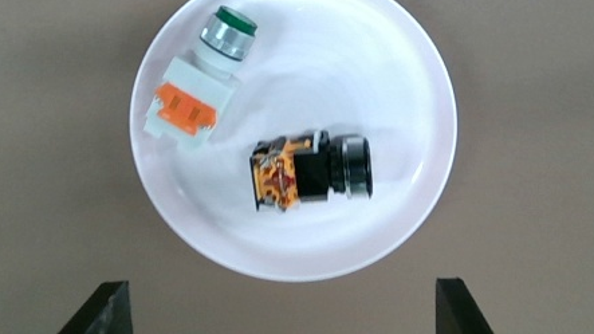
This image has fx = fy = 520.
Does the TCP fall short of the tiny orange switch @ 189,114 after 30 centimetres along its heading? (Y/N)
N
Camera view: the white plate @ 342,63 left or right of the gripper?
Right
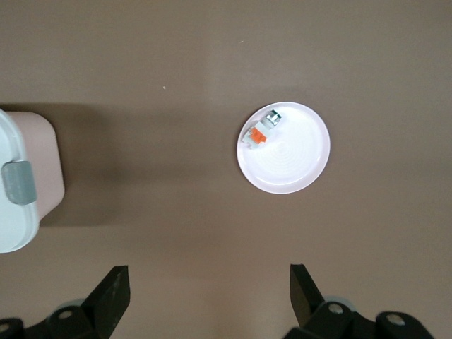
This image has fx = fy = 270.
Does the TCP fall short of the white plate @ 286,164 after 77 centimetres along its heading? (Y/N)
N
Camera view: the white plate @ 286,164 left or right of the gripper?
Right
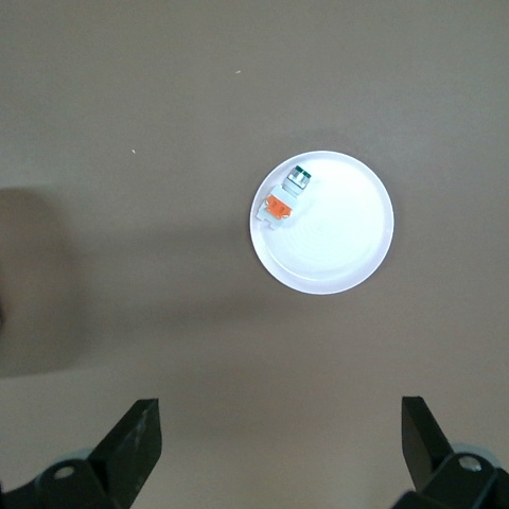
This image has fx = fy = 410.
Does the TCP fall short of the white plate @ 334,239 after 90 centimetres along its heading? (Y/N)
N
Camera view: the white plate @ 334,239 left or right of the gripper?
Right
